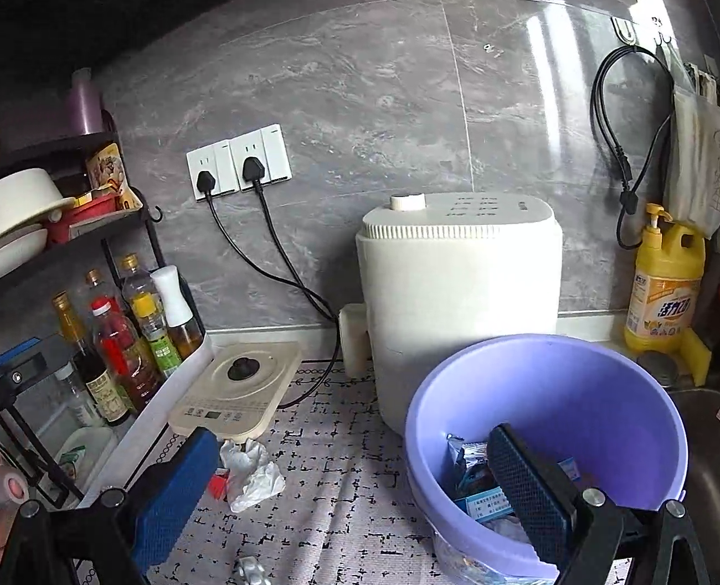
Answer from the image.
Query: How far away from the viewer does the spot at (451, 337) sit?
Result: about 28.6 cm
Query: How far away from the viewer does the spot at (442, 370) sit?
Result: about 23.5 cm
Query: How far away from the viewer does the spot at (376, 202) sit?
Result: about 48.2 cm
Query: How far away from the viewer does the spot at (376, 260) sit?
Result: about 29.8 cm
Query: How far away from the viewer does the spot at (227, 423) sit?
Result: about 40.7 cm
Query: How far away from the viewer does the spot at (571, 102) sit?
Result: about 36.3 cm
